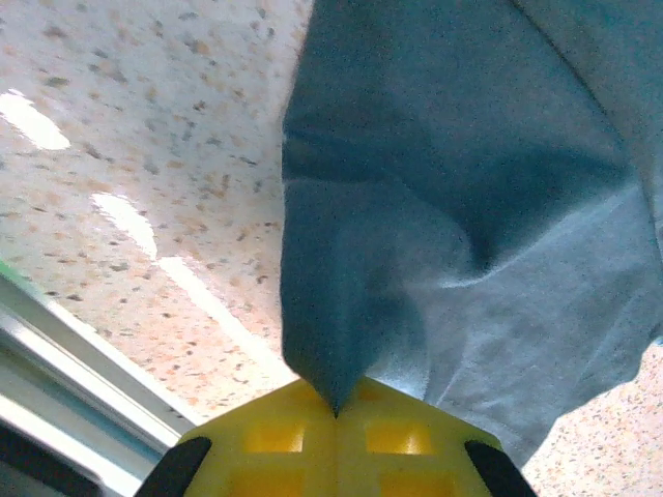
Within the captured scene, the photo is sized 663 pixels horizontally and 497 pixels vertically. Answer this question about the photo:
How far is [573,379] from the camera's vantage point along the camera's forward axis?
19.5 cm

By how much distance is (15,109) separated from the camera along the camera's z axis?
101 mm

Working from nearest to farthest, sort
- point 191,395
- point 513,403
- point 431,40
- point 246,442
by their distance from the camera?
point 246,442
point 431,40
point 191,395
point 513,403

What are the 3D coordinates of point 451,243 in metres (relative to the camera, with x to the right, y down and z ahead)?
(0.042, -0.001, 0.141)

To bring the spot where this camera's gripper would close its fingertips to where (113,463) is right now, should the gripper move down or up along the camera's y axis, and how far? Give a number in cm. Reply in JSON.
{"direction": "down", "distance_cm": 4.9}

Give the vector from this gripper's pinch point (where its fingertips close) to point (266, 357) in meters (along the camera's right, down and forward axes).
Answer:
(-0.025, 0.007, 0.057)

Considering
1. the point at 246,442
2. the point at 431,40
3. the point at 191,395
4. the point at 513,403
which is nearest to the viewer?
the point at 246,442

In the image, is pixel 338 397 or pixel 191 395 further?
pixel 191 395

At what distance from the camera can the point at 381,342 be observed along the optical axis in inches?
5.76

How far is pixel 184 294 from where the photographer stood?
0.13m

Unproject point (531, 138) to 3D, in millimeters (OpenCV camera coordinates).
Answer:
(69, -38, 139)

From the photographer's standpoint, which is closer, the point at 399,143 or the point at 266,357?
the point at 399,143

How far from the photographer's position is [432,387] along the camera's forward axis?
6.84 inches

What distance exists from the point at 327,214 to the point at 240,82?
0.149 ft

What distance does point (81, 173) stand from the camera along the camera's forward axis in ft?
0.36

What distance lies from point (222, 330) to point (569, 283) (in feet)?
0.47

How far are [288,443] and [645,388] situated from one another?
0.24 m

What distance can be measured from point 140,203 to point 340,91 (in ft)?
0.22

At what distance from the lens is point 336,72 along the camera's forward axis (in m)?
0.12

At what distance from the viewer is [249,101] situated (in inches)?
4.51

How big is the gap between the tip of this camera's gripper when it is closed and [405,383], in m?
0.08

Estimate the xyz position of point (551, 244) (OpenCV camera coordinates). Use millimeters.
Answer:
(86, -1, 157)

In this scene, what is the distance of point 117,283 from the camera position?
4.93 inches

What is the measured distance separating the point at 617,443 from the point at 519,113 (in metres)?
0.22

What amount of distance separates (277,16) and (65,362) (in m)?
0.13

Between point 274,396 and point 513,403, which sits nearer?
point 274,396

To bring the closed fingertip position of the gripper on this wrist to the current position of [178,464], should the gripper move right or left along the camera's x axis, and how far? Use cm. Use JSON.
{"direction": "left", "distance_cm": 2.3}
